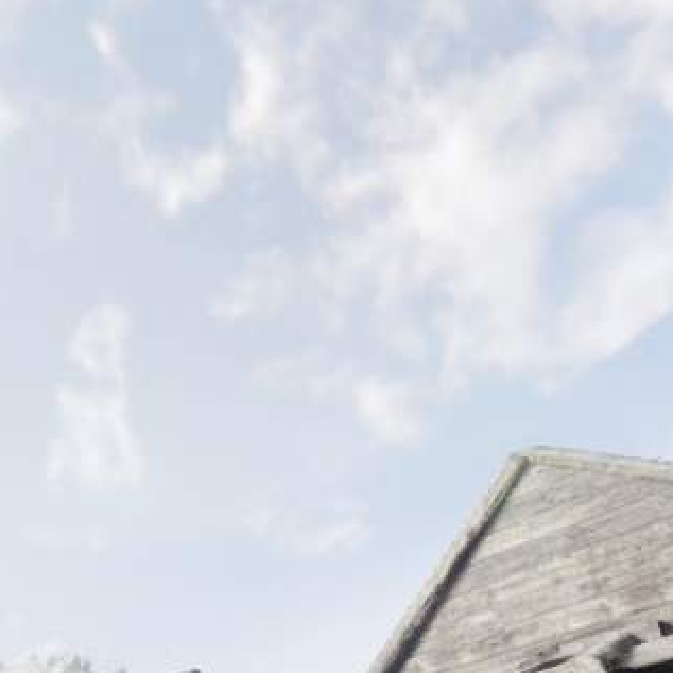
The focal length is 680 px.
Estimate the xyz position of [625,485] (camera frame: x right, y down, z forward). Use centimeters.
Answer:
(397, 225, 1018)

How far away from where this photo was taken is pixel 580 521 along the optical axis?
1029 cm

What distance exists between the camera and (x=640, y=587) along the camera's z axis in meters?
9.51

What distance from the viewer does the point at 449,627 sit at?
10643 mm

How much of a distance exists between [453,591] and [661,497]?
127 inches

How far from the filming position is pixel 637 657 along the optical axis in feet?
25.0

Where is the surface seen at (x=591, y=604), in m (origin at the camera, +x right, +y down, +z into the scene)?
(3.52, 3.86, 9.72)

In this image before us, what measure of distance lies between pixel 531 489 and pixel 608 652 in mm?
3504

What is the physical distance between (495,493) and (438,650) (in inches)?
106

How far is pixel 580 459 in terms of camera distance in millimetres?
10613

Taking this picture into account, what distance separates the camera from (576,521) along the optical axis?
10317 mm

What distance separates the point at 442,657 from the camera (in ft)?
34.4

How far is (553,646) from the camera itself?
29.5 ft

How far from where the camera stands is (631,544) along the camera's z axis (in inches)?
386

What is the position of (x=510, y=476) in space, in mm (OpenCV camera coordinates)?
(2652, 2342, 11060)

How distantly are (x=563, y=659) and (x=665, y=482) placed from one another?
2760 millimetres
